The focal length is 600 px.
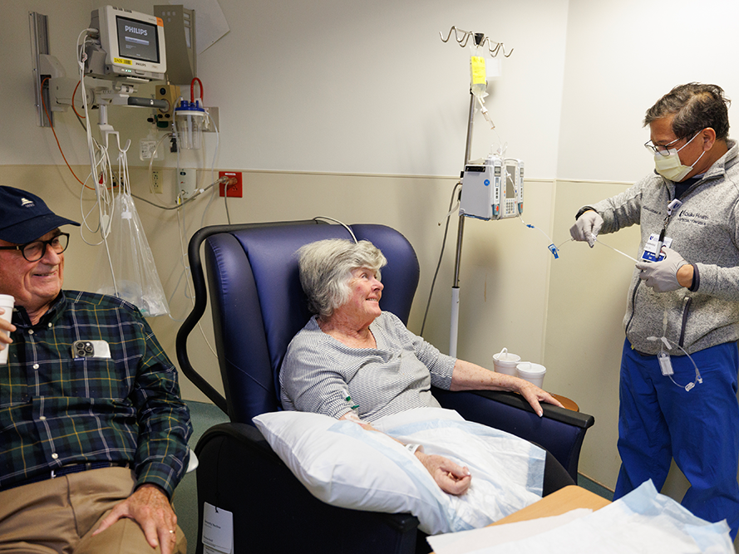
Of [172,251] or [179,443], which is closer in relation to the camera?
[179,443]

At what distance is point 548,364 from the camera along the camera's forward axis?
258 cm

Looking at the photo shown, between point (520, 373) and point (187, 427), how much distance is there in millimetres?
1190

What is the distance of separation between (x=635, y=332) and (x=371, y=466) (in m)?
1.17

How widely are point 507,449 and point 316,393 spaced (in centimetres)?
51

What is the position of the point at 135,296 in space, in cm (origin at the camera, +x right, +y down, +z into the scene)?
(-102, 8, 262)

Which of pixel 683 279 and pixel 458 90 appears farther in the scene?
pixel 458 90

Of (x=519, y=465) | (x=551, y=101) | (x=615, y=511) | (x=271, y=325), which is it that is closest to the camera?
(x=615, y=511)

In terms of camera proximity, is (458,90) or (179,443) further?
(458,90)

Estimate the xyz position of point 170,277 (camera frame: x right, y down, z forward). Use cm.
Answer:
(-105, 0, 316)

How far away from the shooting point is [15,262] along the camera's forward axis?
4.38 feet

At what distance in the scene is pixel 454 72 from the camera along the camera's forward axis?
8.07 ft

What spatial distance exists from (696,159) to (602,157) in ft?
1.74

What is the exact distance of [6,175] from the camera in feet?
8.27

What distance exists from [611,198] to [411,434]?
1.17 metres

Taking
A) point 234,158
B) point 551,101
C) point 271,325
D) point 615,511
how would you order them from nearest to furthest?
point 615,511, point 271,325, point 551,101, point 234,158

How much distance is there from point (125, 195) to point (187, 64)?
751 mm

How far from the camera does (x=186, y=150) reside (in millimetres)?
3018

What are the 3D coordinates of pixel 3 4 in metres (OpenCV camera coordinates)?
(-1.50, -1.12, 2.45)

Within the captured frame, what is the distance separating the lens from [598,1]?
2.22 metres

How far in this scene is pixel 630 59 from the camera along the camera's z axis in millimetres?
2148

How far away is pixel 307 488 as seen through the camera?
1.17 meters

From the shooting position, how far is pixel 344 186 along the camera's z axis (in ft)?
9.02
